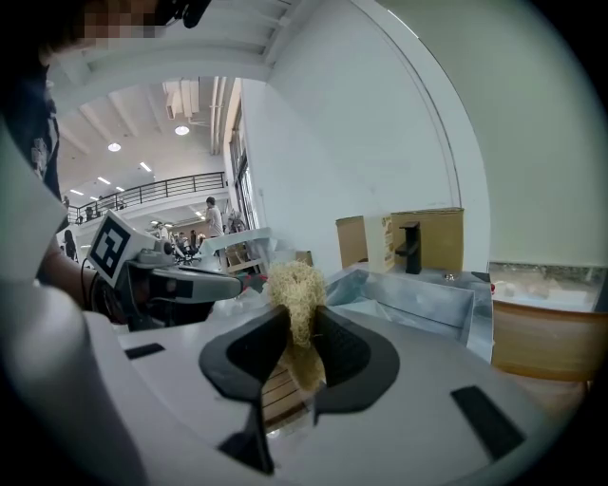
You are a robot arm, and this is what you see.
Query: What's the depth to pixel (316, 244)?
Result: around 1.075m
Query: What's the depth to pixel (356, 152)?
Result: around 0.627m
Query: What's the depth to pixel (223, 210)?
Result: around 5.195m
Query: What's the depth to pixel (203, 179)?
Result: around 4.839m
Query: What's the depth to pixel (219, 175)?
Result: around 5.151m
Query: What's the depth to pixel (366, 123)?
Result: around 0.538m
